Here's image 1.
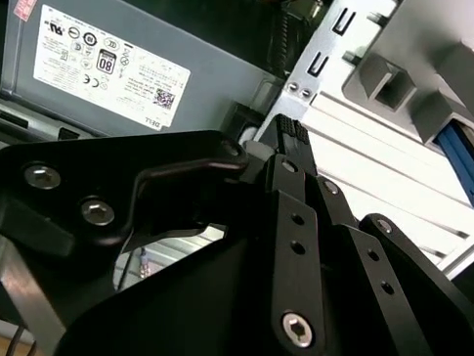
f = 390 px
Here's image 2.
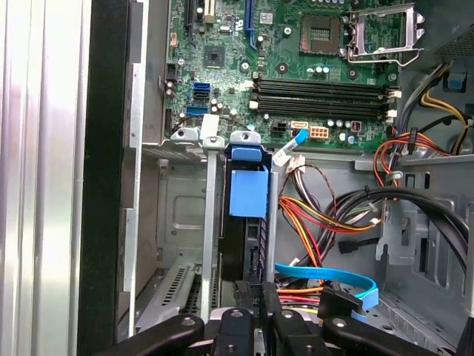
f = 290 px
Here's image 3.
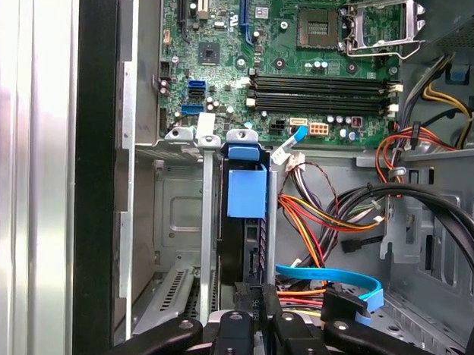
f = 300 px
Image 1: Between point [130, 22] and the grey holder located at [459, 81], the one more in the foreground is point [130, 22].
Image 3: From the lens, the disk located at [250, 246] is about 17.1 centimetres away.
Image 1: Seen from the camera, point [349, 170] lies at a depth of 41.4 centimetres.
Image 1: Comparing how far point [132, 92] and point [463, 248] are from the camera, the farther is point [463, 248].
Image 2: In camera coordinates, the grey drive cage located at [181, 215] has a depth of 32.4 centimetres.
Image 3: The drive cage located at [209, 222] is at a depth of 16.9 centimetres.
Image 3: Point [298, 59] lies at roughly 31.2 centimetres from the camera.
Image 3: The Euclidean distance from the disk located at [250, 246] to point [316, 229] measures 16.2 centimetres.
